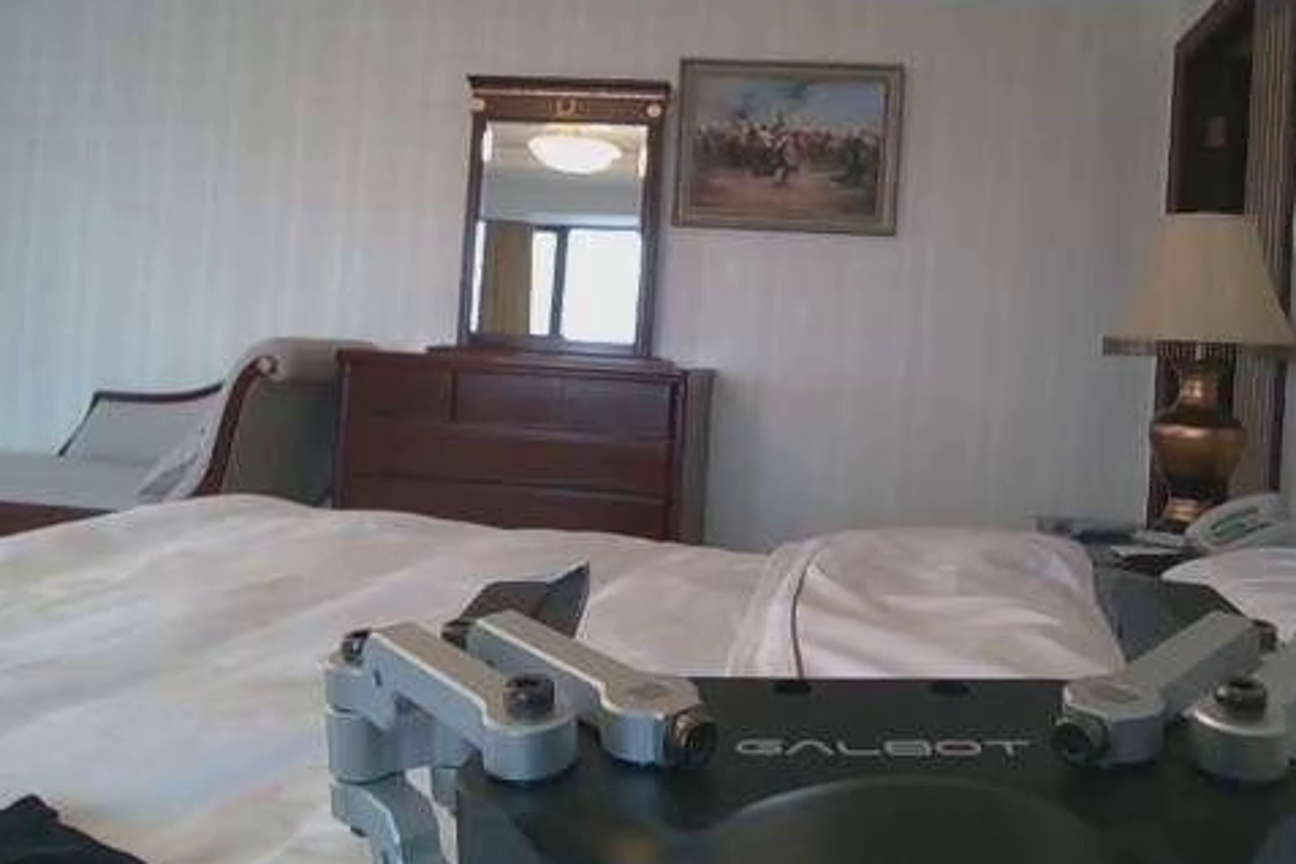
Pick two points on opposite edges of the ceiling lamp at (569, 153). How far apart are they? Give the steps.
Physical size: about 31.2 cm
Edge pixels: (533, 153), (620, 153)
Size in the image = 620 - 533 = 87 px
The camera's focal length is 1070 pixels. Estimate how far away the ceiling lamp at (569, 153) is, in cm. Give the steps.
Distance from the camera = focal length * physical size / size in the image = 1070 * 31.2 / 87 = 383.7 cm
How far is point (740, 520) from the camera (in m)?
3.72
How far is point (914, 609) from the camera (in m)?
1.09
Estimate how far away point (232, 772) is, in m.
0.80
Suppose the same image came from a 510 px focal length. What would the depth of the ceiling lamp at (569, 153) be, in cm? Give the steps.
Distance from the camera = focal length * physical size / size in the image = 510 * 31.2 / 87 = 182.9 cm
